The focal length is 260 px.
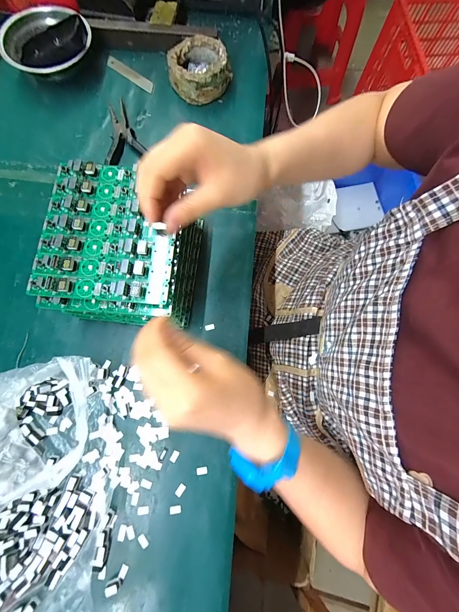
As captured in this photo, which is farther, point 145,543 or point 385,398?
point 145,543

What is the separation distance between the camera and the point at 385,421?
7.83 inches

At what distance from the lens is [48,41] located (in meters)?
0.390

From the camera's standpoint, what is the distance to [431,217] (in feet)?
0.655

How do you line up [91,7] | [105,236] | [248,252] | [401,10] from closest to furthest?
[105,236]
[248,252]
[91,7]
[401,10]

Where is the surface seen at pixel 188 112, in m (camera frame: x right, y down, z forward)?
(-0.061, -0.293, 0.390)

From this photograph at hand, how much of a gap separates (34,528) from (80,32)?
0.609m

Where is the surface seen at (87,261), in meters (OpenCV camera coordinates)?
(-0.141, -0.046, 0.264)

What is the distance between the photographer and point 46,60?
1.216ft

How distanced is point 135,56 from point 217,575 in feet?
2.292

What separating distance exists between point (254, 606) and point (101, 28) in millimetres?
1572

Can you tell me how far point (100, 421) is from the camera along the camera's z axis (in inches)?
12.07

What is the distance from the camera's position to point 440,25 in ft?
3.275

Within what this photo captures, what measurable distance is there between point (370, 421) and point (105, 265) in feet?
0.897

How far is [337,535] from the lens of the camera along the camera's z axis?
25.1cm

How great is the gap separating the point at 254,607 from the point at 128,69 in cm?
151.7

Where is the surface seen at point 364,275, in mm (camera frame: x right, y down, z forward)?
(134, -31, 257)

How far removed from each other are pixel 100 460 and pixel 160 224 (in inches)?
10.47

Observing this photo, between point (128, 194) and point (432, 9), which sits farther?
point (432, 9)

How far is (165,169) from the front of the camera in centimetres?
19.2

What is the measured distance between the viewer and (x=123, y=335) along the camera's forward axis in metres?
0.331

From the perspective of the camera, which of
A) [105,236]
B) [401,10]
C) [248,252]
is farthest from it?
[401,10]

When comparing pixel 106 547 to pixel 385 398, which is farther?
pixel 106 547
